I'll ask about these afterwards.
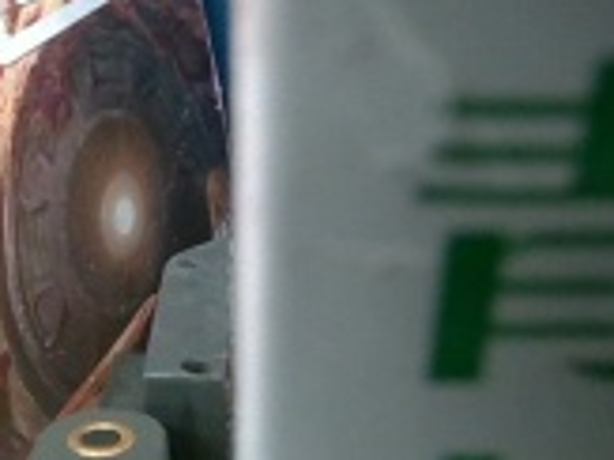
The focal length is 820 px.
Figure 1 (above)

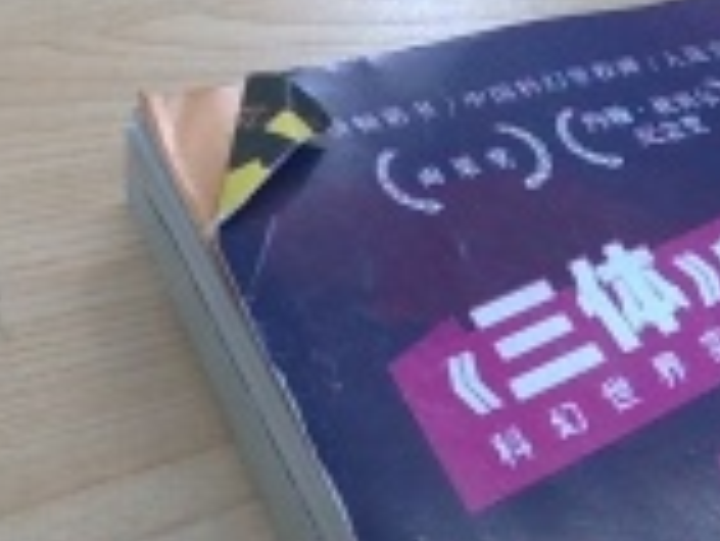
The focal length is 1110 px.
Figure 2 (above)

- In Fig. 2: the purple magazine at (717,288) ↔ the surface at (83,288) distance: 10.2 centimetres
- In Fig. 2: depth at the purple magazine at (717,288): 17.4 centimetres
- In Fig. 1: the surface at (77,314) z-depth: 18.7 centimetres
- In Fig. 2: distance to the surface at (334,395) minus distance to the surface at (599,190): -3.5 centimetres
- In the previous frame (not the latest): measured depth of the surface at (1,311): 16.3 centimetres
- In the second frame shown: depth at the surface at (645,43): 20.9 centimetres
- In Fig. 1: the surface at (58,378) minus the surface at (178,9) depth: -5.1 centimetres
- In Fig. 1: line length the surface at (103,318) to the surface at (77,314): 1.1 centimetres
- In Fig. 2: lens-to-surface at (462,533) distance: 13.9 centimetres
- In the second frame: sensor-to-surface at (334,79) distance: 18.8 centimetres
